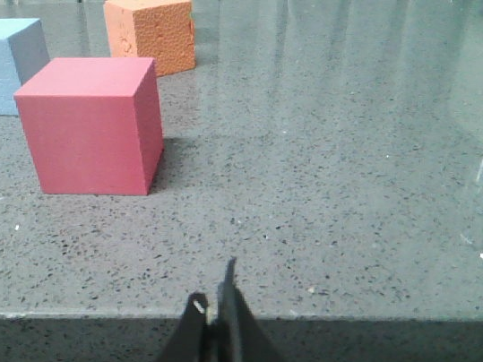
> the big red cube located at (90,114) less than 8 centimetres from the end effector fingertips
no
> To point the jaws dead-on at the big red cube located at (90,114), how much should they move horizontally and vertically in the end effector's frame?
6.4 centimetres left; 3.5 centimetres up
